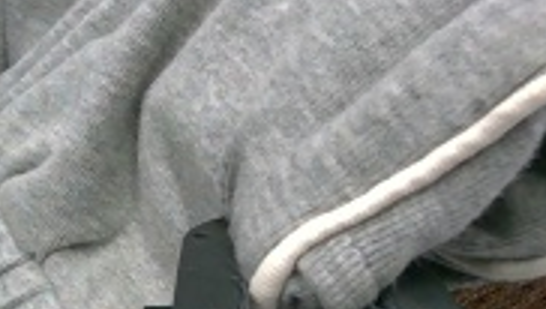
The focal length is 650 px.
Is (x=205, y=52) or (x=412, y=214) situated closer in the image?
(x=412, y=214)

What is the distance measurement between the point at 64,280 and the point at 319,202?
7.1cm

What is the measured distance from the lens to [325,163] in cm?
8.4

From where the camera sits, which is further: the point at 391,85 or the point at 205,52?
the point at 205,52

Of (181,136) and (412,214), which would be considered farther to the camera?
(181,136)

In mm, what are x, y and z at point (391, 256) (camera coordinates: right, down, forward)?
(14, 12, 78)

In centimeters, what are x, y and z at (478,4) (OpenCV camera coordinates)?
(2.4, -1.8, 8.1)

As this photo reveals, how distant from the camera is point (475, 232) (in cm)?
9.2

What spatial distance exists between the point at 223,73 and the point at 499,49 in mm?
42

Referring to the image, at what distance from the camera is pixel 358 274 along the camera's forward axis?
0.078 metres

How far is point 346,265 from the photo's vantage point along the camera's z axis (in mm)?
79

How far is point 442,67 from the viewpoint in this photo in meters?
0.080

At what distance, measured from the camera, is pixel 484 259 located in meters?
0.093

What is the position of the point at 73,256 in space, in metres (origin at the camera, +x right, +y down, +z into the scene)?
(-0.042, 0.022, 0.134)

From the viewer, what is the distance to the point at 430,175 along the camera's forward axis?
77 mm

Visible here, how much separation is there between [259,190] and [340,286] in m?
0.019

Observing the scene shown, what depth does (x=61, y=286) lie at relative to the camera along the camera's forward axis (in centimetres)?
13.0

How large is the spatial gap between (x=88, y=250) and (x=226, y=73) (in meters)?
0.055

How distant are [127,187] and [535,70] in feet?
0.272

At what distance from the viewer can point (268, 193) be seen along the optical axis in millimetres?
88

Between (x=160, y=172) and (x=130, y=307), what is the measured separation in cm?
2.7
